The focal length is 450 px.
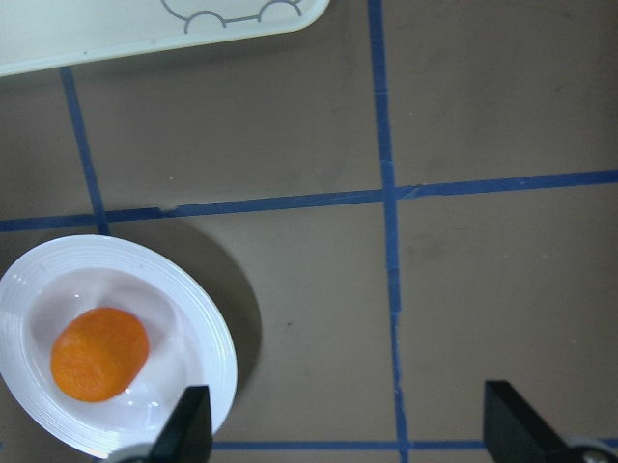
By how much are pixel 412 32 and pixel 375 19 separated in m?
0.027

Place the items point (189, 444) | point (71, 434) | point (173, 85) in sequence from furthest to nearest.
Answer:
point (71, 434) → point (173, 85) → point (189, 444)

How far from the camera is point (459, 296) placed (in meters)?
0.359

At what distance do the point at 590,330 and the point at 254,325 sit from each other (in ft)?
0.899

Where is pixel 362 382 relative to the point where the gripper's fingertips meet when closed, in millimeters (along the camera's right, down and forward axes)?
(31, 76, 233)

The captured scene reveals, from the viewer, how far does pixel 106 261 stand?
359mm

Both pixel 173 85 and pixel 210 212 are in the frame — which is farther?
pixel 210 212

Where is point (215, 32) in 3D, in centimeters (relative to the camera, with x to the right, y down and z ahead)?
(-7.2, -14.2, 32.3)

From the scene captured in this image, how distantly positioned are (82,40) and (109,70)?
0.094 ft

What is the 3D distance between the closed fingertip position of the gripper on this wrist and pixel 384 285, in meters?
0.211

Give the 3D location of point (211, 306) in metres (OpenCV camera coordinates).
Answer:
(-0.082, 0.062, 0.354)

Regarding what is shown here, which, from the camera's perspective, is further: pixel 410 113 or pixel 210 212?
pixel 210 212

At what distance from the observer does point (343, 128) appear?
1.092 ft

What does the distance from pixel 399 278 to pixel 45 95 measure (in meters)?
0.319

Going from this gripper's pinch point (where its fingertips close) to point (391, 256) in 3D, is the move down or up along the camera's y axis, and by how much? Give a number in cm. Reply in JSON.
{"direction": "up", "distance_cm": 3.8}

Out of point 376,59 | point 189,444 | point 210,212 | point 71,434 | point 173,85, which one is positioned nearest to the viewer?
point 189,444

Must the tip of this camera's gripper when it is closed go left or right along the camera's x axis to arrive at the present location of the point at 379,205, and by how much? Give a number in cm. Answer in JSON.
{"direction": "right", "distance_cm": 4.0}

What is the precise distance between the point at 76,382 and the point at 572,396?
0.400 m

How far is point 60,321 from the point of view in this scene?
1.299ft

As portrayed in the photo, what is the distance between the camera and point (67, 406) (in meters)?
0.412

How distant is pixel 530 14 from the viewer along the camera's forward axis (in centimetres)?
29.6

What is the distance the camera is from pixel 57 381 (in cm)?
34.4

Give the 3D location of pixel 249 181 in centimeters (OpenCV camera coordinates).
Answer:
(-5.2, -3.7, 35.4)

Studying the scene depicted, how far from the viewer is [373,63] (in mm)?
317

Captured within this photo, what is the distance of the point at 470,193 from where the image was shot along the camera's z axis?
13.16 inches

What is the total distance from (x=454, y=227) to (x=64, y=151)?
0.321 metres
